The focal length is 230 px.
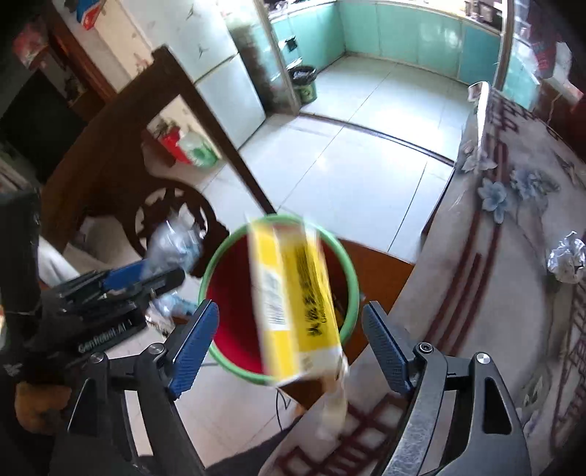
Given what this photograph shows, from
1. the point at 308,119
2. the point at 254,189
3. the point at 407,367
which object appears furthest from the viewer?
the point at 308,119

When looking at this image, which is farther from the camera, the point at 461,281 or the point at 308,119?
the point at 308,119

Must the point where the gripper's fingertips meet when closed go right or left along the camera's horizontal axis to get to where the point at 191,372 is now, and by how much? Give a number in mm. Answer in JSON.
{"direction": "left", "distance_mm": 41}

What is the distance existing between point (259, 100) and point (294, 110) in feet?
0.91

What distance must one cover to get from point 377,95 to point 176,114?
1512 mm

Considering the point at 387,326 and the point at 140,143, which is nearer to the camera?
the point at 387,326

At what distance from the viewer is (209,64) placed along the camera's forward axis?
37.08 inches

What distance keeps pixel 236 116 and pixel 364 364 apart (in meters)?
1.55

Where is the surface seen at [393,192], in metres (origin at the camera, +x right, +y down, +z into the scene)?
(0.534, -0.241, 1.040)

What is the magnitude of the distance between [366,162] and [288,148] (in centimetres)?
50.5

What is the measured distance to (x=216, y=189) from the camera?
1375 millimetres

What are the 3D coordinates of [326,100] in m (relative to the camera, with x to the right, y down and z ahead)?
(0.298, -1.099, 1.512)

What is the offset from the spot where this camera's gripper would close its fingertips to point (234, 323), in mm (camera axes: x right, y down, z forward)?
(-101, 117, 257)

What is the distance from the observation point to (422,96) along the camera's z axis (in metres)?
1.31

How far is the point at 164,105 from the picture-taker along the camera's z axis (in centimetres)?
27.1

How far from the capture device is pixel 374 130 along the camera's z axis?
4.121 ft

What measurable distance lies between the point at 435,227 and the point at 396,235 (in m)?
0.81

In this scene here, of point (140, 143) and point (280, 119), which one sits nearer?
point (140, 143)

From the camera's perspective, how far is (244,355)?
1.025 feet

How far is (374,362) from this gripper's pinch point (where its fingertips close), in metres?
0.11

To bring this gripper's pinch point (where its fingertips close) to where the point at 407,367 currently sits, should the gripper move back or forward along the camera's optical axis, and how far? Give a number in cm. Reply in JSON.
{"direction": "back", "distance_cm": 6.6}

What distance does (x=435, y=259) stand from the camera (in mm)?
187

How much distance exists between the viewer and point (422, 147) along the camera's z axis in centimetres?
111.1

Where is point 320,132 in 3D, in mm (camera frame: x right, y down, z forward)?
(209, -713, 1357)

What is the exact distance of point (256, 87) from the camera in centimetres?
144.7

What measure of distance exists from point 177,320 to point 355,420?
16.51 inches

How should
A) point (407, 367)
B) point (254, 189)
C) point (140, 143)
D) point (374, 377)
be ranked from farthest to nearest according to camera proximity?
1. point (254, 189)
2. point (140, 143)
3. point (374, 377)
4. point (407, 367)
